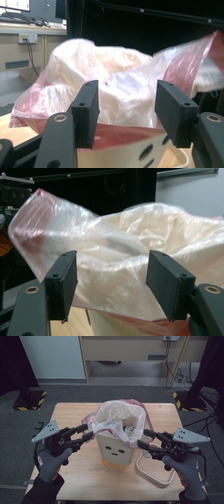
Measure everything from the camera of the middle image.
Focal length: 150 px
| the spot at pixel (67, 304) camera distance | 7.8 cm |
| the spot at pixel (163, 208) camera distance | 23.9 cm |
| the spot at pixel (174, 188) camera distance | 159.1 cm |
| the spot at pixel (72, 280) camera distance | 9.0 cm |
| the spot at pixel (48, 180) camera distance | 115.8 cm |
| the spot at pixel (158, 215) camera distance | 23.8 cm |
